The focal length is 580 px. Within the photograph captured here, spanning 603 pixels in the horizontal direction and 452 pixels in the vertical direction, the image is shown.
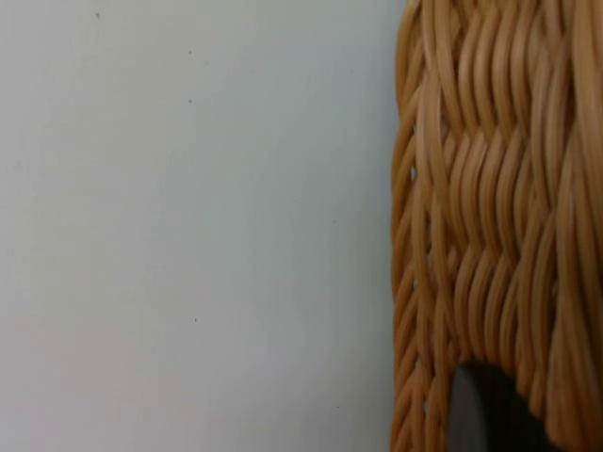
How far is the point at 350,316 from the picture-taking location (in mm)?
253

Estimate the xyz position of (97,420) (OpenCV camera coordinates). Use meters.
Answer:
(-0.070, 0.062, 0.198)

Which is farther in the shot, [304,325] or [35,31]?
[304,325]

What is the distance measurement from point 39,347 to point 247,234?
0.265ft

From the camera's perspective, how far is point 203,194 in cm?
20.8

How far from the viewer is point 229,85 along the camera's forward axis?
20.5 centimetres

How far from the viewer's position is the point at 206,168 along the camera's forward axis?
20.7cm

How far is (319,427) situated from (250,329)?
0.056m

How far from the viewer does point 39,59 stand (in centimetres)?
17.5

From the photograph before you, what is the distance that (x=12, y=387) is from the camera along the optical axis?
0.181 metres

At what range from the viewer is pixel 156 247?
0.202 m

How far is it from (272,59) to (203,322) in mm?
101

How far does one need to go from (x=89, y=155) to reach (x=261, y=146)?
61mm

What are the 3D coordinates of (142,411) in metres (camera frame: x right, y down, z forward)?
(-0.057, 0.062, 0.206)

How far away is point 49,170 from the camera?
180 mm

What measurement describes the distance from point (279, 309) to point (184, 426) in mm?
57

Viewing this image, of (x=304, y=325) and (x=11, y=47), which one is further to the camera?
(x=304, y=325)

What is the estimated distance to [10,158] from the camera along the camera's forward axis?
0.570 ft

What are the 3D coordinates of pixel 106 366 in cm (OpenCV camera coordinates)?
(-6.7, 4.4, 19.8)
